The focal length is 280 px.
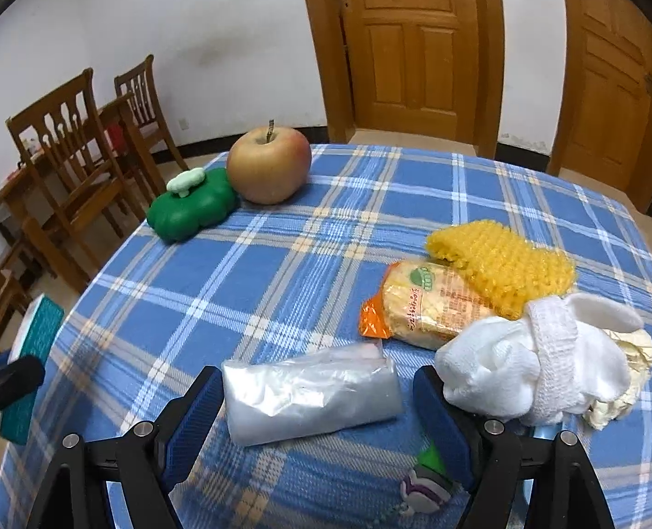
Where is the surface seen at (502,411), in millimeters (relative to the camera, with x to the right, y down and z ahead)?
(52, 41, 62)

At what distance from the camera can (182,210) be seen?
214mm

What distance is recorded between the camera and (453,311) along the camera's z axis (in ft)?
0.384

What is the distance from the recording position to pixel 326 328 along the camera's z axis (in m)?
0.144

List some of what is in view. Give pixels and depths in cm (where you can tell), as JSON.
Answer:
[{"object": "yellow knitted cloth", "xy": [503, 264], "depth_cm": 11.8}, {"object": "apple", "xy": [269, 163], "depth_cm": 19.9}, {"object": "crumpled clear plastic bag", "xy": [312, 400]}, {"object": "green clover-shaped container", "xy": [190, 209], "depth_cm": 21.5}, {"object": "blue plaid tablecloth", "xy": [282, 264], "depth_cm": 18.2}, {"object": "small purple-and-green charm", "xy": [424, 485], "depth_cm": 7.2}]

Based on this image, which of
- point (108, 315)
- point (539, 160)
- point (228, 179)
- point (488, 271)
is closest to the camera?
point (488, 271)

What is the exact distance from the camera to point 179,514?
0.257 feet

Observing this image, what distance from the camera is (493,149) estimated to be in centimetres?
131.6

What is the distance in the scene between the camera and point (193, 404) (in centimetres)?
7.9

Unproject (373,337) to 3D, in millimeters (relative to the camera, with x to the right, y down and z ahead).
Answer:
(22, 33, 125)

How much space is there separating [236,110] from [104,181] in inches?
39.83

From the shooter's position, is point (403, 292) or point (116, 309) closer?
point (403, 292)

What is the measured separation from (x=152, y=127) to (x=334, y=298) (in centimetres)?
193.2

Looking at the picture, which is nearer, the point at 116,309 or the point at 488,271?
the point at 488,271

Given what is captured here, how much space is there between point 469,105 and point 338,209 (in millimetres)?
1690

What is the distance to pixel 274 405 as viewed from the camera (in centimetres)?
9.5

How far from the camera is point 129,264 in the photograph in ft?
0.703

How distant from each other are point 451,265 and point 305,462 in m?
0.117
